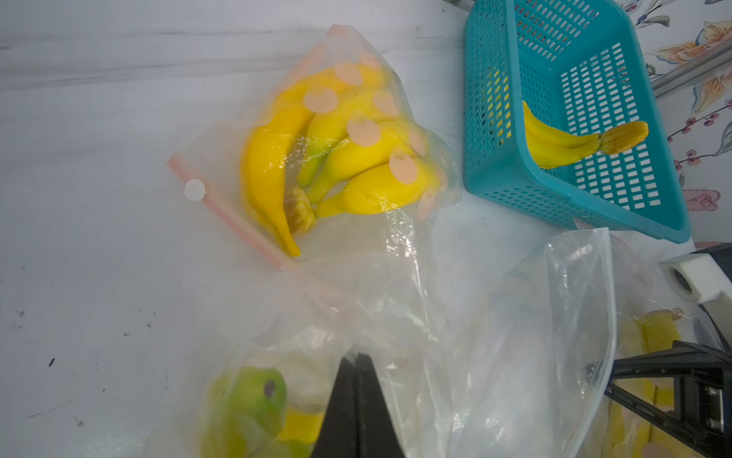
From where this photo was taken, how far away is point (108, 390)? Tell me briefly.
17.4 centimetres from the camera.
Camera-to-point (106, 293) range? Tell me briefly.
Approximately 18.2 centimetres.
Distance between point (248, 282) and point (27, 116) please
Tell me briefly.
It comes to 18.9 centimetres.
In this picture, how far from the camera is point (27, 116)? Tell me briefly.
Somewhere near 18.4 centimetres.
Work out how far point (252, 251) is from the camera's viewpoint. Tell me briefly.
Looks like 22.3 centimetres.
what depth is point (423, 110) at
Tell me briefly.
Somewhere near 34.1 centimetres.
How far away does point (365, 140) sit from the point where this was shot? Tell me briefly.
Approximately 19.2 centimetres.
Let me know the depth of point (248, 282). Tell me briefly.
It's roughly 21.8 centimetres from the lens.
